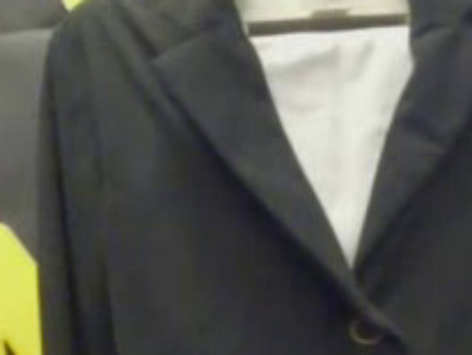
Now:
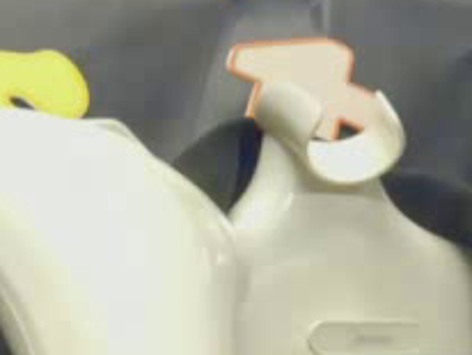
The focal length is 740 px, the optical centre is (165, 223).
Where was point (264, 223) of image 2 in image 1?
out of view
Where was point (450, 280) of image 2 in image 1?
out of view
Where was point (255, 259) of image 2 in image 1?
out of view
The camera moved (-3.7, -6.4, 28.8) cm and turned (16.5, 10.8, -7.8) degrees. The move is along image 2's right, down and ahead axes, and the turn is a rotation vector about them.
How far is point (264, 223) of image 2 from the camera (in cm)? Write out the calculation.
In image 1: out of view, so can't triangulate
Depth ≈ 28.4 cm
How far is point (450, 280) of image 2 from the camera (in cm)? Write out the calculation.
In image 1: out of view, so can't triangulate
Depth ≈ 28.0 cm
